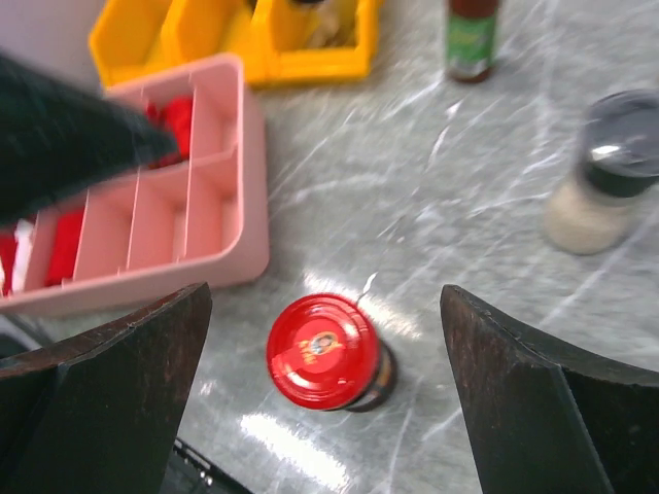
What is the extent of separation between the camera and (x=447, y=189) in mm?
399

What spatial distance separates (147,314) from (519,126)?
40.6 centimetres

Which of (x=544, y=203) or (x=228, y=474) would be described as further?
(x=544, y=203)

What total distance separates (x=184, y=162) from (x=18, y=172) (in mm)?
286

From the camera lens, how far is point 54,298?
369 millimetres

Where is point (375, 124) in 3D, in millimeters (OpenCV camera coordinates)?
(42, -135, 451)

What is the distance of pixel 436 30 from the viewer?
0.485 m

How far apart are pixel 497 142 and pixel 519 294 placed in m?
0.159

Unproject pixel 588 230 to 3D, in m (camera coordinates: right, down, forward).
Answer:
(0.194, -0.012, 0.310)

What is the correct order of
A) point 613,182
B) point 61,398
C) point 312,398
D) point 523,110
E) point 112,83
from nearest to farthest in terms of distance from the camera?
point 61,398 < point 312,398 < point 613,182 < point 523,110 < point 112,83

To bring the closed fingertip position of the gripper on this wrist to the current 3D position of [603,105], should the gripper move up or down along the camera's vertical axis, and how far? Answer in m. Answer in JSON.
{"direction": "up", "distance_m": 0.106}

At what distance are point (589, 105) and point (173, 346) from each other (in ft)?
1.453

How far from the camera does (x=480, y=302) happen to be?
0.122 metres

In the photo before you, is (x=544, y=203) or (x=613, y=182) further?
(x=544, y=203)

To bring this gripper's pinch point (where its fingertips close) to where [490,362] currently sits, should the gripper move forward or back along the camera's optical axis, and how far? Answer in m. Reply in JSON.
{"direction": "back", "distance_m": 0.049}

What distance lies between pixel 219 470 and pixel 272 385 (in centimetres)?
8.3

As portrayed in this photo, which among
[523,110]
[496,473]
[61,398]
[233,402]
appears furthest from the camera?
[523,110]

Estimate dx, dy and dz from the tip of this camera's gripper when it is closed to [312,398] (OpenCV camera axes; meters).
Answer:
(-0.008, 0.065, 0.070)

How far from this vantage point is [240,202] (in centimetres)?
34.6

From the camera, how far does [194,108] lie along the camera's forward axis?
43.0 cm

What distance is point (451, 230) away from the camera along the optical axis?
1.253 feet

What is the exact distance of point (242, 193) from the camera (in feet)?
1.146

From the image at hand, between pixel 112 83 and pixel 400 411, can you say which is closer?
pixel 400 411

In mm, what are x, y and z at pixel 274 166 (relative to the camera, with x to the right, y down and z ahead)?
(-72, -90, 461)

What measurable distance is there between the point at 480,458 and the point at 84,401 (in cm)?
9.7

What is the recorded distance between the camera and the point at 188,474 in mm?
349

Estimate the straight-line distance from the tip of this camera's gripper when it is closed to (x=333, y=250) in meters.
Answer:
0.254
